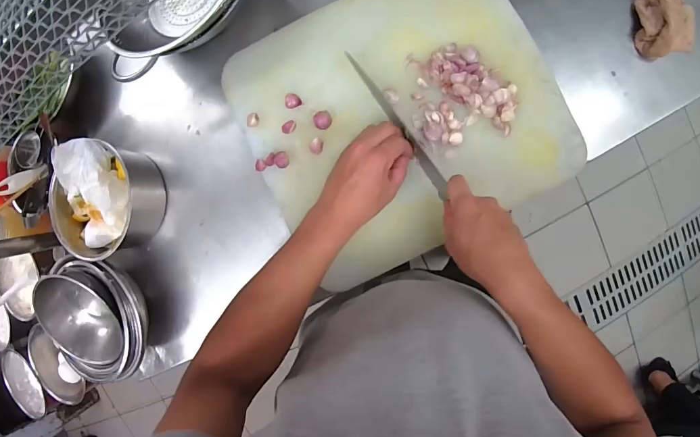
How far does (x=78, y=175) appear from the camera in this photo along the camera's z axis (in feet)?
1.517

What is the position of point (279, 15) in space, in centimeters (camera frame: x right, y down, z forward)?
(-10.4, -28.9, 54.2)

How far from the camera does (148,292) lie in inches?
22.96

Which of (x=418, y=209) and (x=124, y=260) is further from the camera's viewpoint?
(x=124, y=260)

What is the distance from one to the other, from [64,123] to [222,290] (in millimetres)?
391

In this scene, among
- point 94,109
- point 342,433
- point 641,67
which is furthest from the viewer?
point 94,109

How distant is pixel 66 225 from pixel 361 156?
43.8 centimetres

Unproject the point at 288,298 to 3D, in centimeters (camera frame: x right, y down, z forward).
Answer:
(-6.3, 8.3, 42.0)

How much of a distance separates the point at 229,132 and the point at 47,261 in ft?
1.352

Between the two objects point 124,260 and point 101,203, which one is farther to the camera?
point 124,260

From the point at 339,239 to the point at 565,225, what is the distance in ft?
3.710

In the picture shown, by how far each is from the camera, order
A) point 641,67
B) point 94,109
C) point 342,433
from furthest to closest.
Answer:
point 94,109 → point 641,67 → point 342,433

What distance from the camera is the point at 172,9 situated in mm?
502

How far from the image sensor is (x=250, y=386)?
394mm

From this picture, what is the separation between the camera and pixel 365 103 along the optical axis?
1.612 feet

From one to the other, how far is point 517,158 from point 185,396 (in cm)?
45.0

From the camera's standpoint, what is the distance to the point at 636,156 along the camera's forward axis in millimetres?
1237

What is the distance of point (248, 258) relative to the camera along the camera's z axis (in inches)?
21.87

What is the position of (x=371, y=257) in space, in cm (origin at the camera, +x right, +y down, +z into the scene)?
(2.6, 4.7, 50.3)

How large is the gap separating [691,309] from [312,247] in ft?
5.416

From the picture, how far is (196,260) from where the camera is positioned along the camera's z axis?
0.566 metres

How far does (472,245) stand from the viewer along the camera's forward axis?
1.279ft
